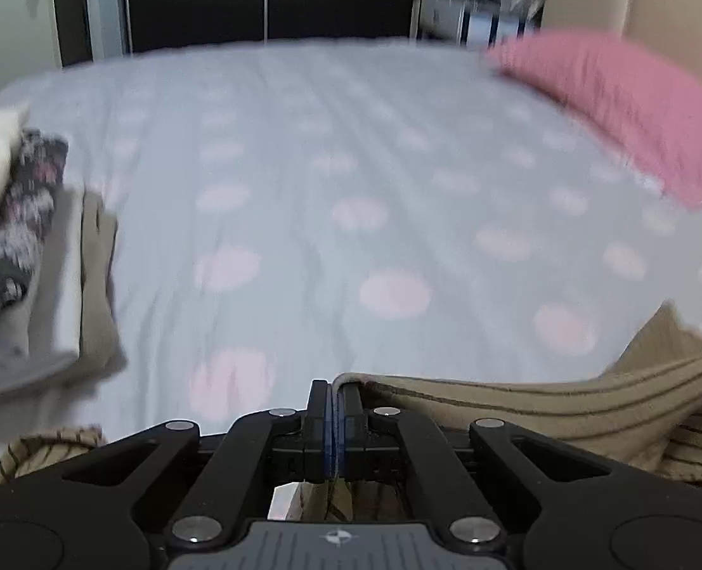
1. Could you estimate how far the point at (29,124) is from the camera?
75.8 cm
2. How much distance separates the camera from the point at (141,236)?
50.0 cm
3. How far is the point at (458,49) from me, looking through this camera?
130.9 cm
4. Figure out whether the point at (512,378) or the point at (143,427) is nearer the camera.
the point at (143,427)
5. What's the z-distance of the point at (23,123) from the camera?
38.3 cm
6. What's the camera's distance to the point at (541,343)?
42.9 cm
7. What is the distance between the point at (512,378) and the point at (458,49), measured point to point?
122.2 cm
